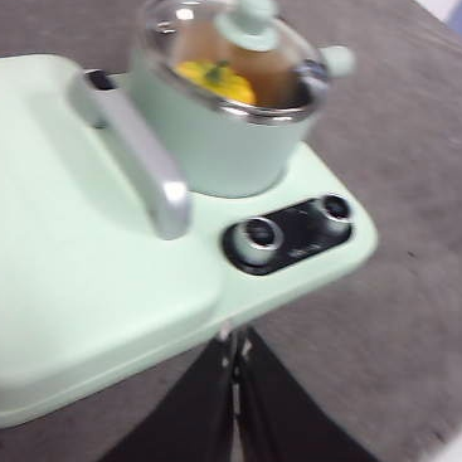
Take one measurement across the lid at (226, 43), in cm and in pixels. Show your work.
Real size ~ 15.1 cm
Edge pixels: (149, 3), (321, 93)
Apparent size = sqrt((321 - 149)**2 + (93 - 3)**2) = 194 px
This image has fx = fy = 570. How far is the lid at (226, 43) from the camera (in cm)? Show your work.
Distance from the camera = focal length * real size / apparent size = 570 * 15.1 / 194 = 44.4 cm
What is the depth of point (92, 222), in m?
0.361
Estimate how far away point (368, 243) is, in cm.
48.4
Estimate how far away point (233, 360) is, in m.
0.106
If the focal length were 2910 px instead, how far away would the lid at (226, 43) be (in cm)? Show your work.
Distance from the camera = focal length * real size / apparent size = 2910 * 15.1 / 194 = 226.5 cm
